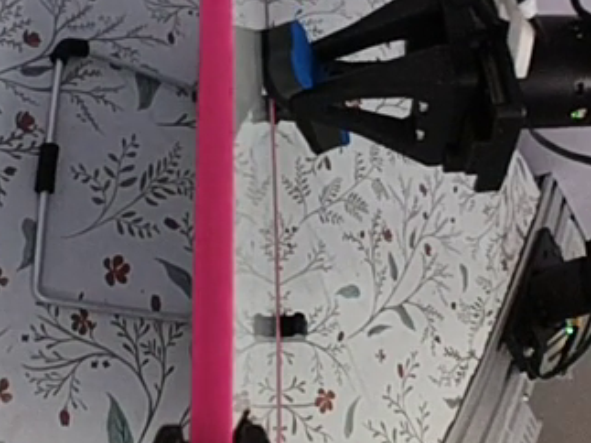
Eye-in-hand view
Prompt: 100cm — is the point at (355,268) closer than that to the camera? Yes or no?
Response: Yes

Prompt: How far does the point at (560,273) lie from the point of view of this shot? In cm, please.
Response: Approximately 62.5cm

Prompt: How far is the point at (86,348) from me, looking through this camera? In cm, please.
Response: Approximately 29.9cm

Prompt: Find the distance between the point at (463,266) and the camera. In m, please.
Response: Approximately 0.571m

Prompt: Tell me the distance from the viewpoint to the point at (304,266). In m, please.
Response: Approximately 0.423m

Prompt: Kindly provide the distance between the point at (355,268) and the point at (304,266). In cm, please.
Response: Approximately 5.4cm

